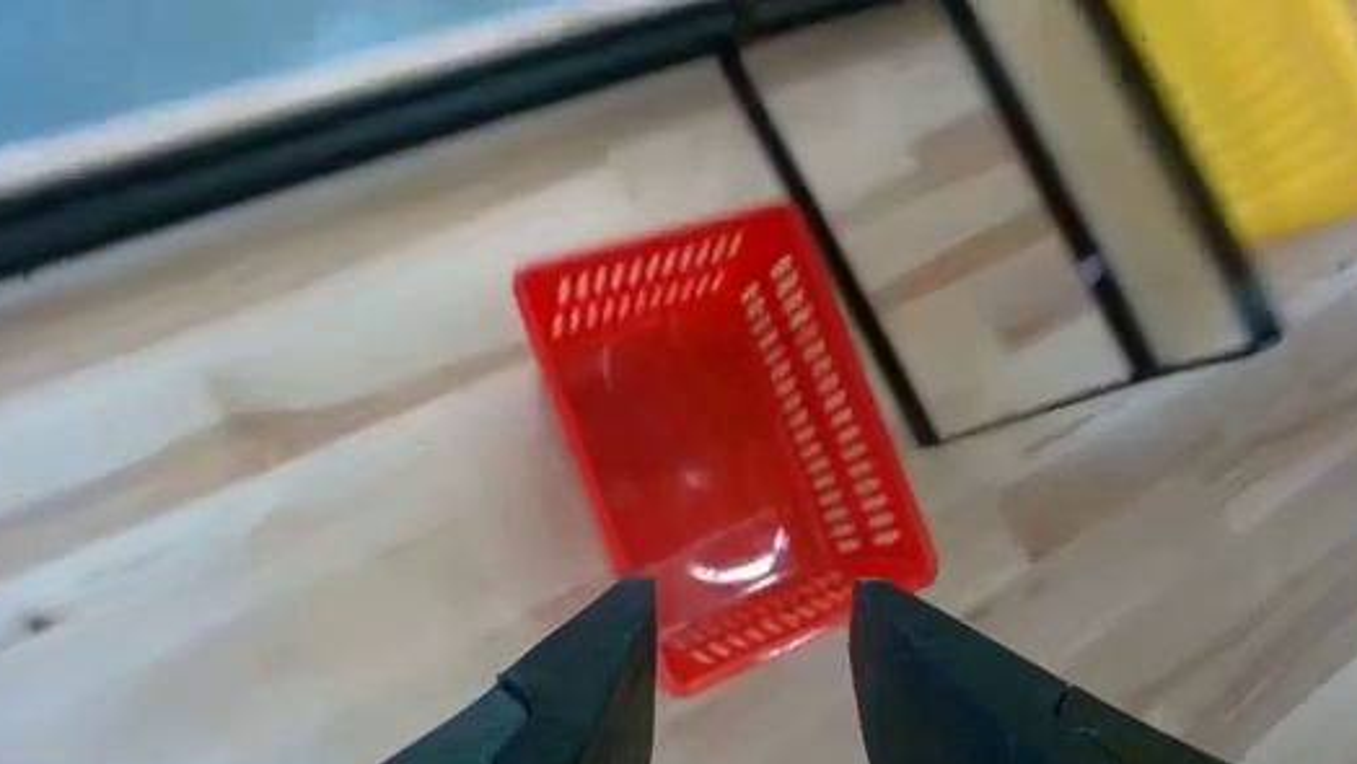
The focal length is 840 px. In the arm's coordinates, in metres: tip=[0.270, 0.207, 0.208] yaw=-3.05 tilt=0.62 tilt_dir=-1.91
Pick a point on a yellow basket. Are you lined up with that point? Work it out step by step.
Yellow basket: pixel (1340, 99)
Where the gripper would land if it went straight down: (553, 643)
Offset right in the image ~ 0.158 m
Offset up in the image ~ 0.125 m
Image right, in the arm's axes = (cos(yaw), sin(yaw)) = (cos(-3.05), sin(-3.05)) = (-0.996, -0.091)
Image up, in the arm's axes = (-sin(yaw), cos(yaw)) = (0.091, -0.996)
Move = offset right * image right + offset up * image up = 0.158 * (-0.996, -0.091) + 0.125 * (0.091, -0.996) = (-0.146, -0.139) m
Target = tip + move = (0.270, 0.207) + (-0.146, -0.139) = (0.124, 0.068) m
Distance to move = sqrt((-0.146)**2 + (-0.139)**2) = 0.202 m
Lined up (within 0.02 m)? 0.202 >= 0.02, so no
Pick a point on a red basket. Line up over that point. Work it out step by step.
Red basket: pixel (728, 444)
Where the gripper would land if it went straight down: (553, 643)
Offset right in the image ~ 0.071 m
Offset up in the image ~ 0.082 m
Image right, in the arm's axes = (cos(yaw), sin(yaw)) = (cos(-3.05), sin(-3.05)) = (-0.996, -0.091)
Image up, in the arm's axes = (-sin(yaw), cos(yaw)) = (0.091, -0.996)
Move = offset right * image right + offset up * image up = 0.071 * (-0.996, -0.091) + 0.082 * (0.091, -0.996) = (-0.063, -0.088) m
Target = tip + move = (0.270, 0.207) + (-0.063, -0.088) = (0.207, 0.119) m
Distance to move = sqrt((-0.063)**2 + (-0.088)**2) = 0.108 m
Lined up to begin with (within 0.02 m)? 0.108 >= 0.02, so no
